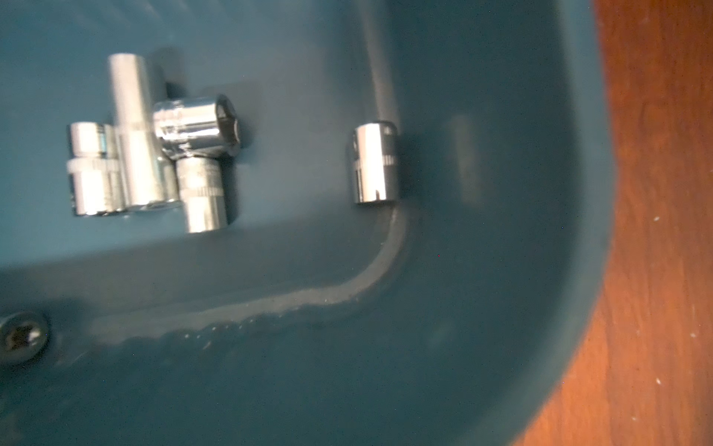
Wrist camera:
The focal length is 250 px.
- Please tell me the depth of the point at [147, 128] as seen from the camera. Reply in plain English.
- From where the picture was taken, the point at [147, 128] is about 0.088 m away.
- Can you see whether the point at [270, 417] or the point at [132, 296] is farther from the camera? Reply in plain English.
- Of the point at [270, 417] and the point at [132, 296], the one farther from the camera is the point at [132, 296].
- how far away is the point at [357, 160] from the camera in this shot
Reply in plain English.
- From the lens, the point at [357, 160] is about 0.094 m away.
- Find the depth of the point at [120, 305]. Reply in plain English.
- The depth of the point at [120, 305] is 0.094 m.
